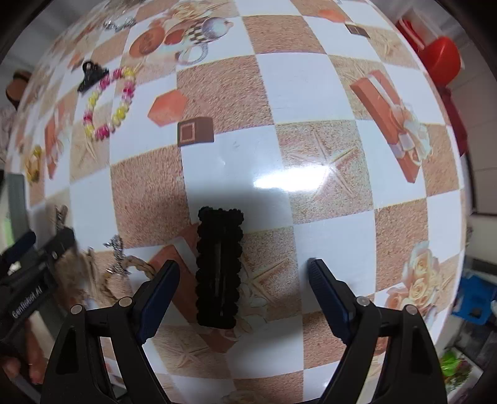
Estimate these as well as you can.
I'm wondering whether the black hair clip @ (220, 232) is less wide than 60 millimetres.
Yes.
